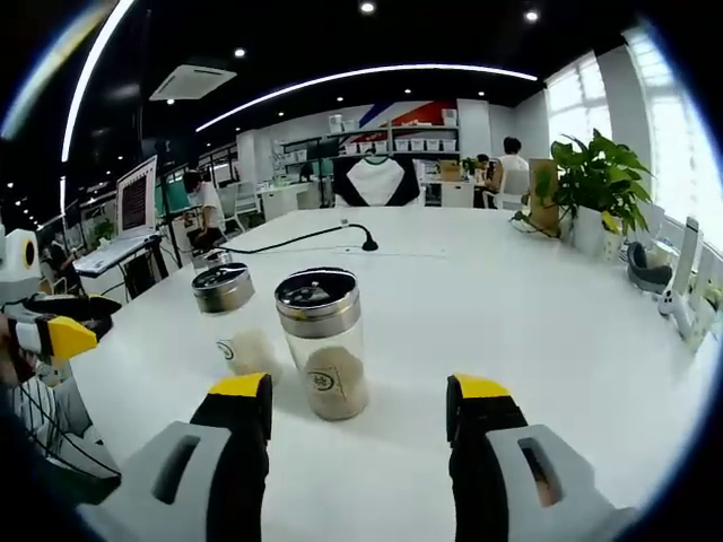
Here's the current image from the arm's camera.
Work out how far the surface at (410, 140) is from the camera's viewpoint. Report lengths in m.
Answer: 4.268 meters
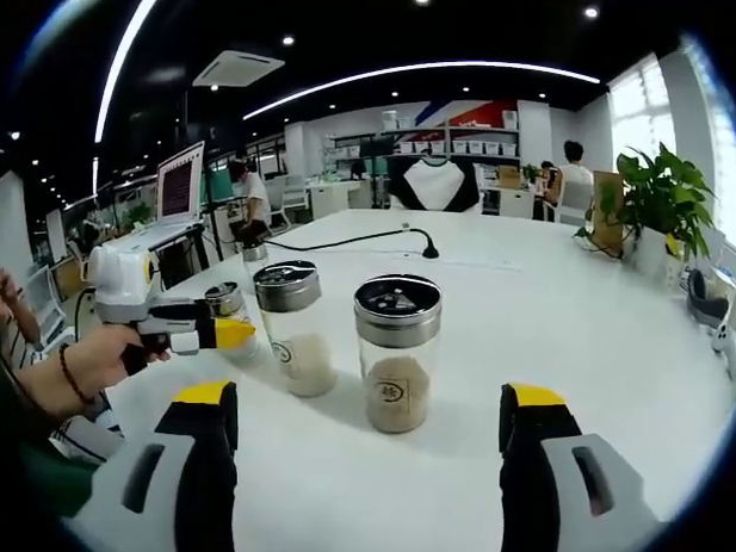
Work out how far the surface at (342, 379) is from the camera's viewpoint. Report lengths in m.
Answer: 0.239 meters
